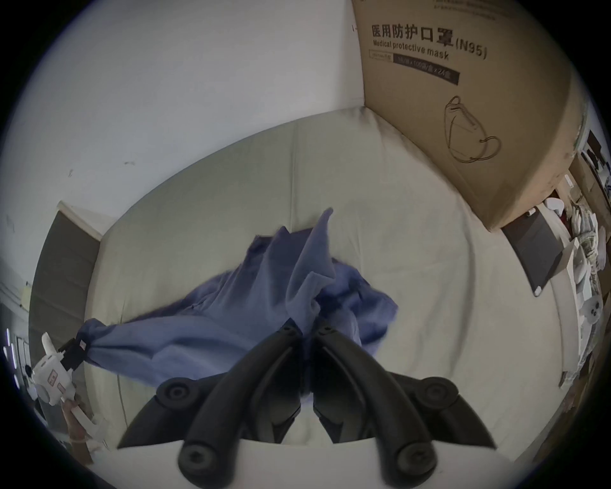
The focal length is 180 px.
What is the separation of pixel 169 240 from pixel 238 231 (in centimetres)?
21.6

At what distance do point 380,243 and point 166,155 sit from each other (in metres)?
0.747

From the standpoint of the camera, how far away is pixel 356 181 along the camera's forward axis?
32.7 centimetres

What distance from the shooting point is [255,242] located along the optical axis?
0.975 feet

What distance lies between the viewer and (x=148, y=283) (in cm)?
31.9

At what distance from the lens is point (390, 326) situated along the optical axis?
199mm

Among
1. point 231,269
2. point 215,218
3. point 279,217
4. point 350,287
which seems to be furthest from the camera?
point 215,218

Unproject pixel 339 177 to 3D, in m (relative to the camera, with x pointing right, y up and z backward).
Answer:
(0.069, 0.135, -0.341)

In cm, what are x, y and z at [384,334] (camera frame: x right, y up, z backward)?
(10.0, -11.3, -19.7)

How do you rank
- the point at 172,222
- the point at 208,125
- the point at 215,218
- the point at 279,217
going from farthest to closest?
the point at 208,125 → the point at 172,222 → the point at 215,218 → the point at 279,217

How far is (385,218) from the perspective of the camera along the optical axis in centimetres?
27.7

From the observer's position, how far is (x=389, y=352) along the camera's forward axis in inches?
7.31

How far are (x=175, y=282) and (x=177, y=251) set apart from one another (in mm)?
76

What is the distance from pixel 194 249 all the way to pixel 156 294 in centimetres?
14.5

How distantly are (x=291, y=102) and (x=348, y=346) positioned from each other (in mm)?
665

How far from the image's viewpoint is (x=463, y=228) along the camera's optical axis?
23.6 cm

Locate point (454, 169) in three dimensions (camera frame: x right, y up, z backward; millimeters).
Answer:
(312, 158, -270)

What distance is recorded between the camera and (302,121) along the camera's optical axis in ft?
1.670

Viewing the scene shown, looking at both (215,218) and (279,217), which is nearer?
(279,217)

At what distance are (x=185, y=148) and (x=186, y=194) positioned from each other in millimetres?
226

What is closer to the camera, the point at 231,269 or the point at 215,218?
the point at 231,269

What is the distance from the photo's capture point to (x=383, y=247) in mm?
253

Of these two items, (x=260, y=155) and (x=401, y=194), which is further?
(x=260, y=155)
